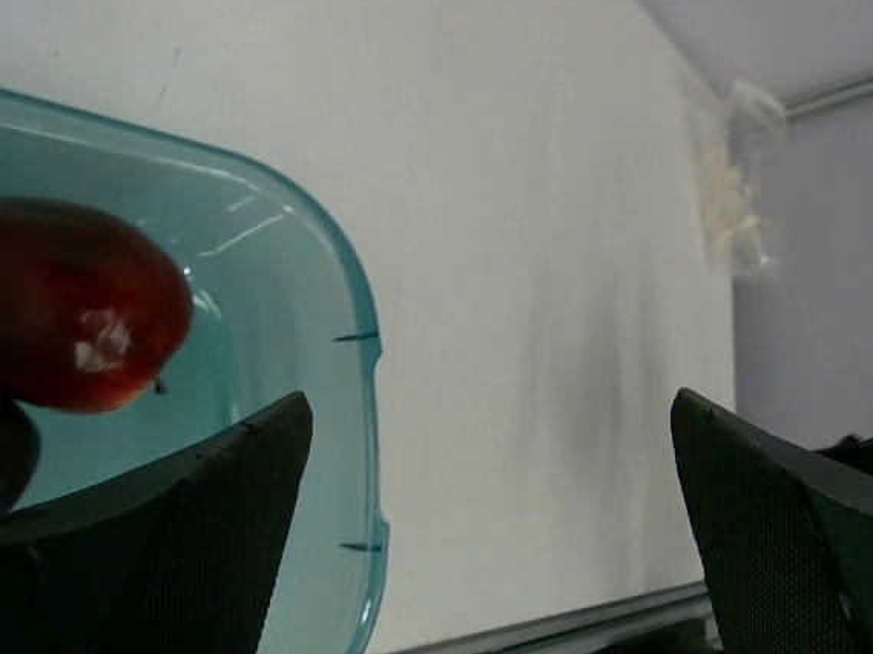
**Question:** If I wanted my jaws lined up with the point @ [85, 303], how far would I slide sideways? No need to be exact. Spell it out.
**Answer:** Fourteen centimetres to the left

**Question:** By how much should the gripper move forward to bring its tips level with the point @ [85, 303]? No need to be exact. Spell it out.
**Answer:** Six centimetres

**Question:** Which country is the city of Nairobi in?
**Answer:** Nairobi is in Kenya.

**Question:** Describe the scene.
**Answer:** A translucent teal container holding a shiny dark red, fruit-like object and another dark object sits on a white surface. Two dark, textured gripper fingers reach in from the bottom of the view. A small clear plastic bag with pale contents lies near the far edge of the surface.

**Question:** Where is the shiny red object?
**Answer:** The shiny red object is in the translucent teal container.

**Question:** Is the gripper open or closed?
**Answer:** It is open.

